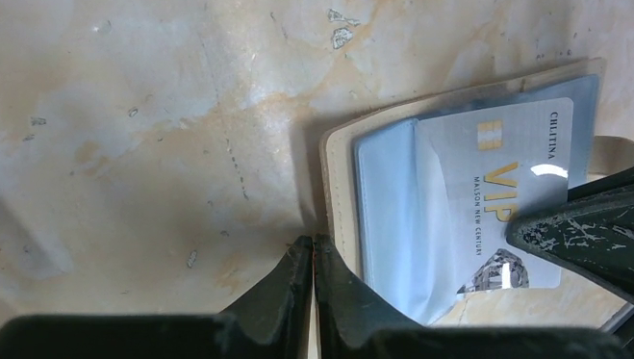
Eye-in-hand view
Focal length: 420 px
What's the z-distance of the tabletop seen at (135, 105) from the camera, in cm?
10.9 cm.
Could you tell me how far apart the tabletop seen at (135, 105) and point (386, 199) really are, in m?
0.088 m.
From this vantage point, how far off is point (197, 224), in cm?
12.8 cm.
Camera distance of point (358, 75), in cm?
13.8 cm.
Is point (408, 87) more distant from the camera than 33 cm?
No.
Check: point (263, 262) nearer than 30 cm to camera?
Yes.
